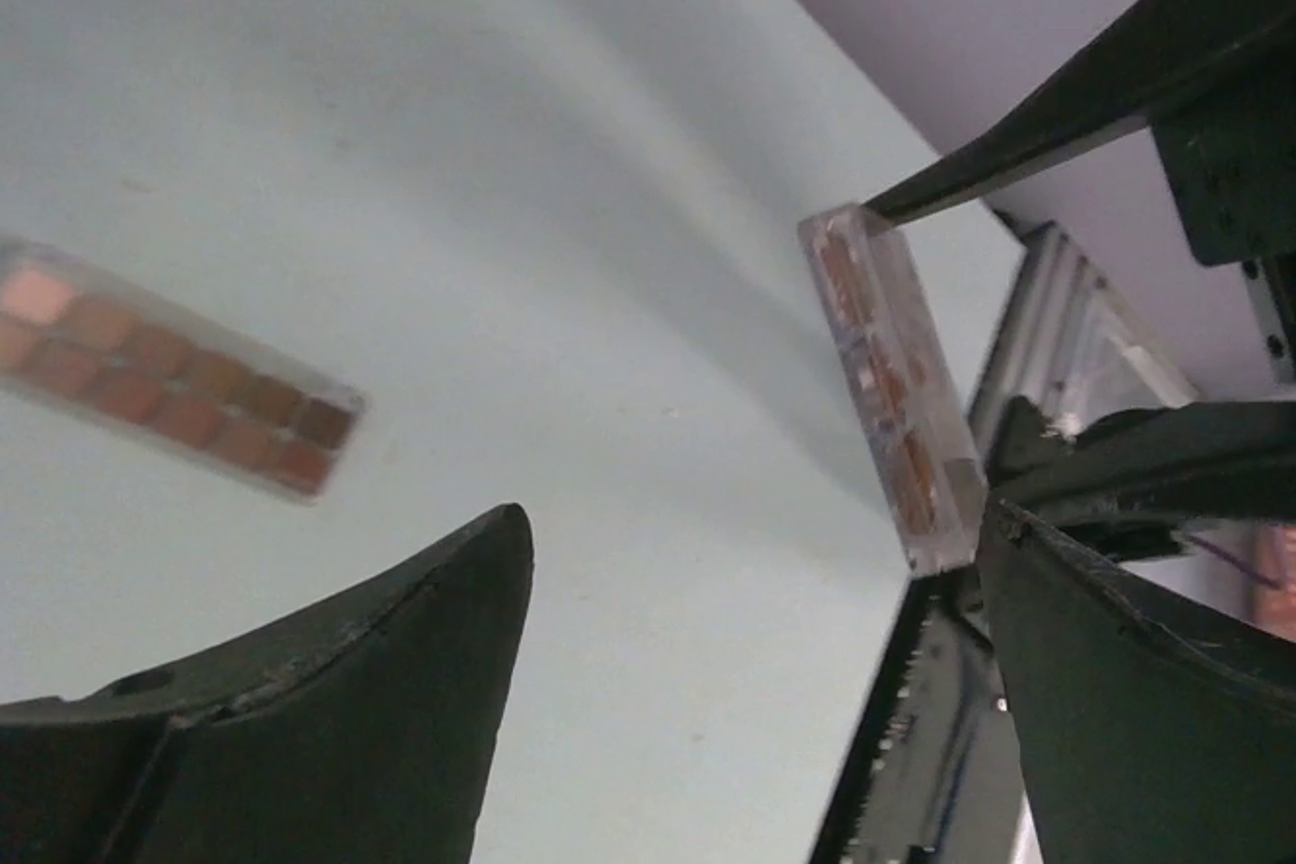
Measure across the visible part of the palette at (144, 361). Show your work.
True size ~ 5.3 cm
Opposite edges: (120, 425), (168, 302)
Size in pixels = sqrt((168 - 120)**2 + (425 - 302)**2) = 132 px
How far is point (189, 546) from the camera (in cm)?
31.3
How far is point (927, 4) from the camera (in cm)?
66.8
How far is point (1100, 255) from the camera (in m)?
0.774
